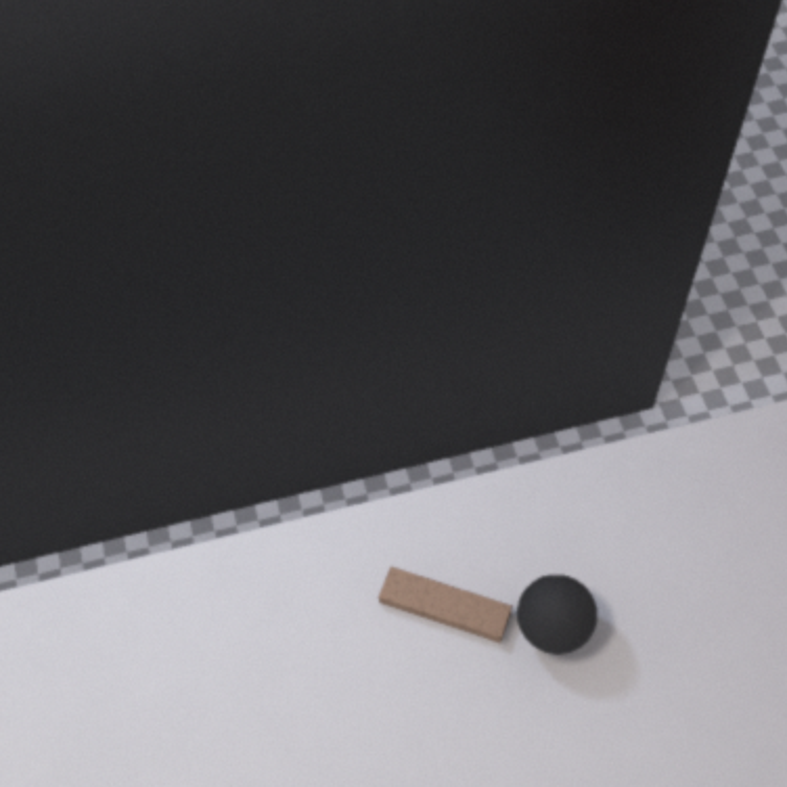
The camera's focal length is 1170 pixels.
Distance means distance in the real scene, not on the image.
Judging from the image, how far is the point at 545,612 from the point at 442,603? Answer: approx. 10 cm
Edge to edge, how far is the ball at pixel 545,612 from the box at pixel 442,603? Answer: approx. 1 cm
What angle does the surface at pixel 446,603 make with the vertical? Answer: approx. 90°
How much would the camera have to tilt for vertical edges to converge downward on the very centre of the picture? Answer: approx. 32°
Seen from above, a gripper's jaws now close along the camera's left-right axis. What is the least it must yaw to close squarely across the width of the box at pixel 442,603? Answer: approx. 67°
